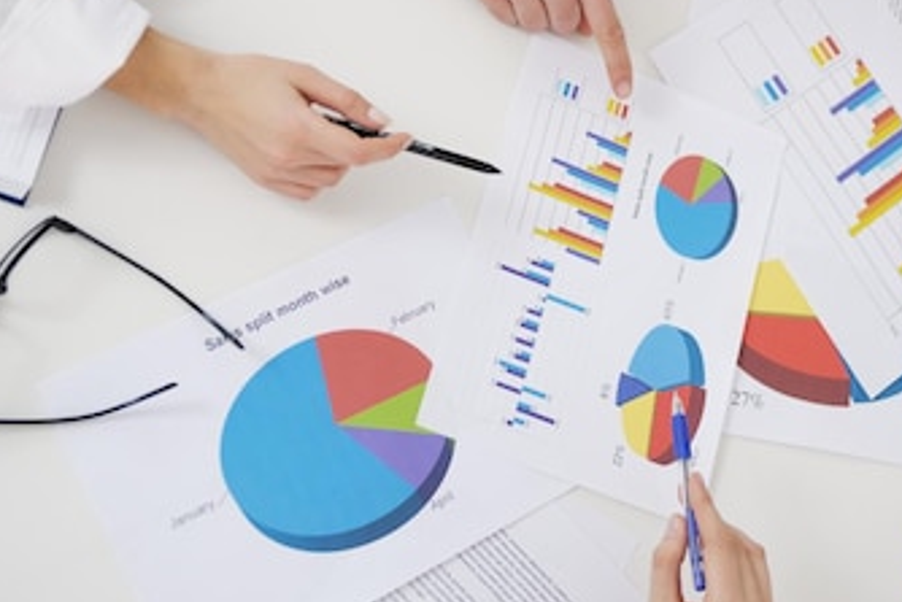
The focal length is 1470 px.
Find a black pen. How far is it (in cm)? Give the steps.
Location: (417, 147)
Edges: (325, 117), (500, 171)
Size in the image = sqrt((500 - 325)**2 + (171 - 117)**2) = 183 px
Real size ~ 12.1 cm
Depth = focal length * real size / size in the image = 1470 * 12.1 / 183 = 97.2 cm
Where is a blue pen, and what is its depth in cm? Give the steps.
Location: (684, 479)
Edges: (673, 392), (700, 589)
Size in the image = sqrt((700 - 673)**2 + (589 - 392)**2) = 199 px
Real size ~ 13.2 cm
Depth = focal length * real size / size in the image = 1470 * 13.2 / 199 = 97.5 cm
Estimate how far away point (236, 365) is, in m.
0.930
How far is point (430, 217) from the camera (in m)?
0.994
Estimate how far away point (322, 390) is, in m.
0.937
